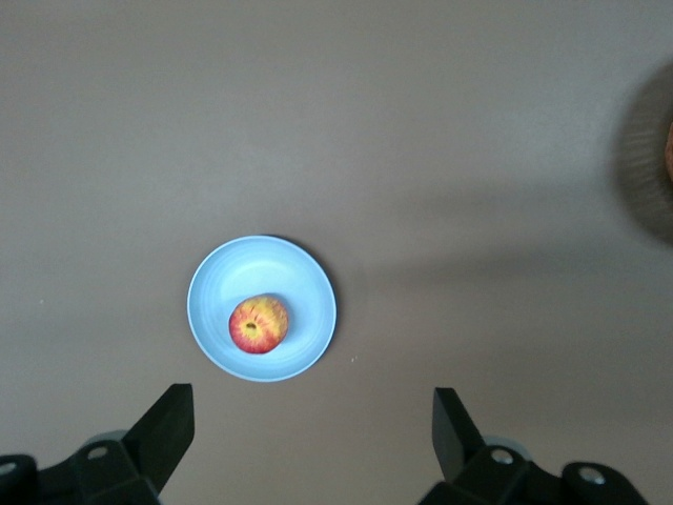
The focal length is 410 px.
### How much distance separates the camera from the blue plate at pixel column 306, row 274 in mm? A rough figure will do.
542

### How much distance separates the camera from the apple at pixel column 258, row 322 in mm? A rough figure will do.
499

### How much distance separates the camera from the spot at column 586, row 125 in mm? A rough figure will do.
499

